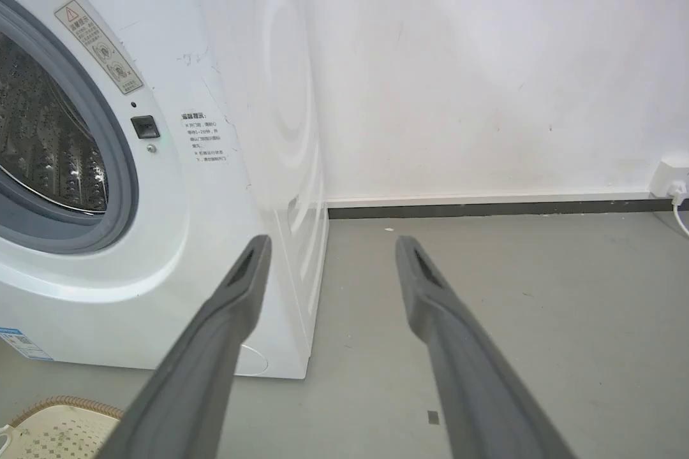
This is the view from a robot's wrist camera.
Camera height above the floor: 568mm
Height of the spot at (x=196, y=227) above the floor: 368mm
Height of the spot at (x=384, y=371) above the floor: 0mm
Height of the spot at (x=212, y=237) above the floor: 354mm
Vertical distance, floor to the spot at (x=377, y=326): 0mm
